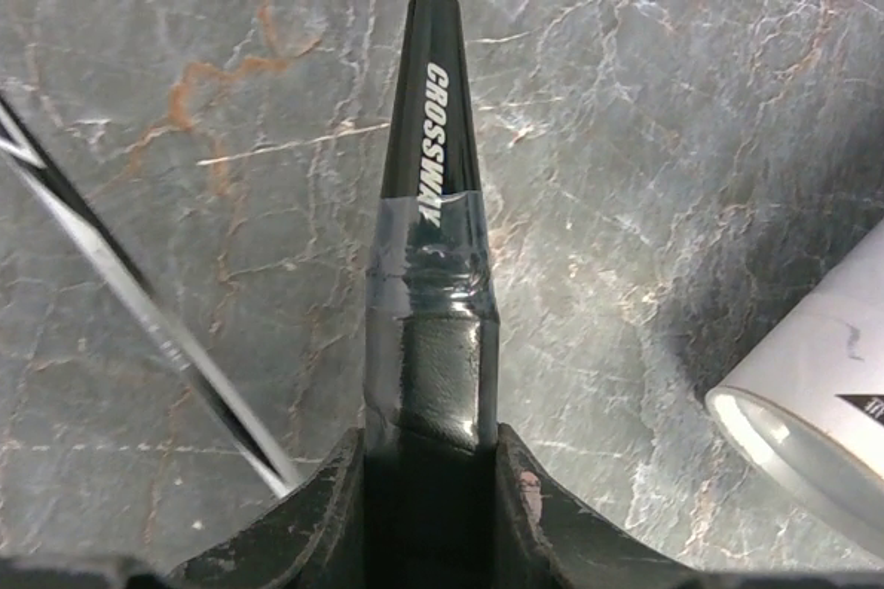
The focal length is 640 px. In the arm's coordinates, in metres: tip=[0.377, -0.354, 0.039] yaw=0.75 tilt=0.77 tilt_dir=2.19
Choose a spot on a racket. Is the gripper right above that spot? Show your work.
Racket: pixel (431, 372)
Going straight down, the gripper lands at: (431, 439)
Error right in the image ≈ -0.004 m
Error up in the image ≈ 0.020 m
Image right, in the arm's axes = (cos(yaw), sin(yaw)) = (cos(0.75), sin(0.75)) = (0.732, 0.682)
Image up, in the arm's axes = (-sin(yaw), cos(yaw)) = (-0.682, 0.732)
Move = error right * image right + error up * image up = -0.004 * (0.732, 0.682) + 0.020 * (-0.682, 0.732) = (-0.017, 0.012) m
New position = tip + move = (0.377, -0.354) + (-0.017, 0.012) = (0.360, -0.342) m
Distance to move = sqrt((-0.017)^2 + 0.012^2) = 0.021 m
Lined up (within 0.02 m)? 0.021 >= 0.02, so no
